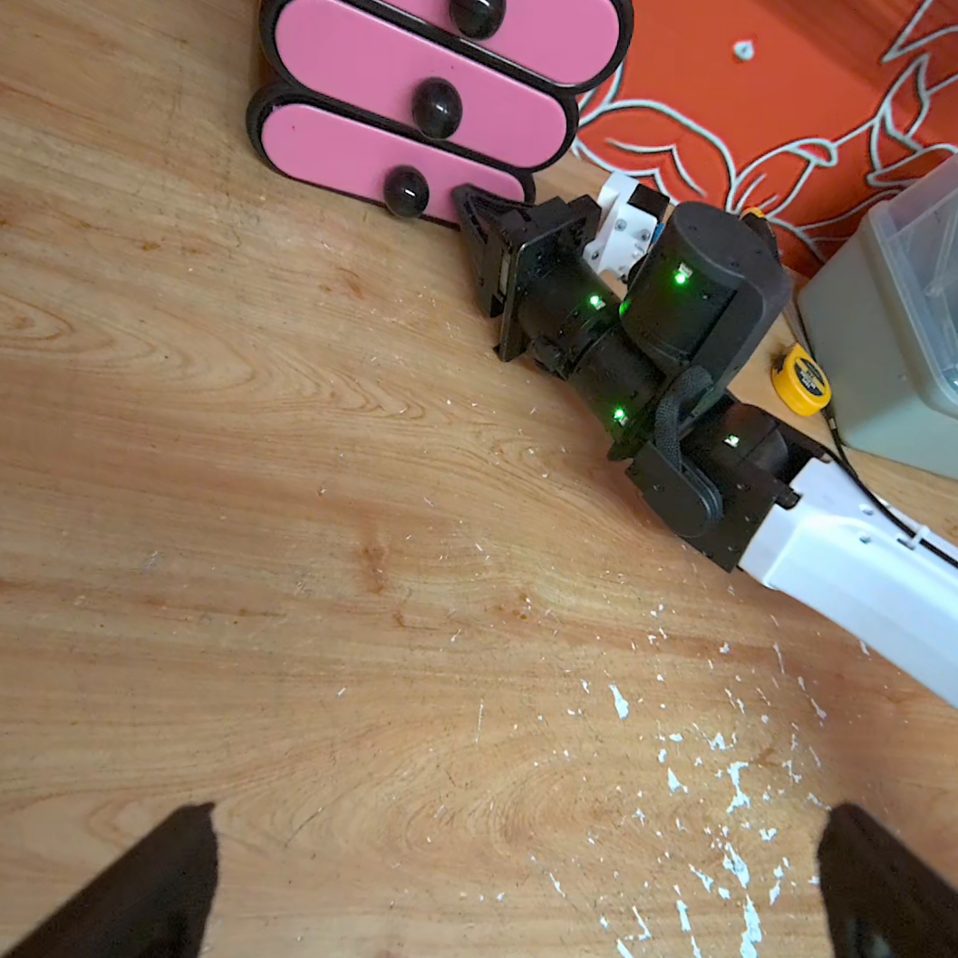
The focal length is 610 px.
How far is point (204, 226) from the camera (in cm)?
36.2
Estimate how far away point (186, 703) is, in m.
0.263
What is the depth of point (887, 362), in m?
0.563
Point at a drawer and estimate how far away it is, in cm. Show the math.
Location: (341, 53)
Endpoints: (267, 20), (569, 145)
Apparent span = √((569 - 267)² + (145 - 20)²) = 327 px
Actual span ≈ 18.9 cm
Depth = focal length × actual span / apparent span = 610 × 18.9 / 327 = 35.3 cm
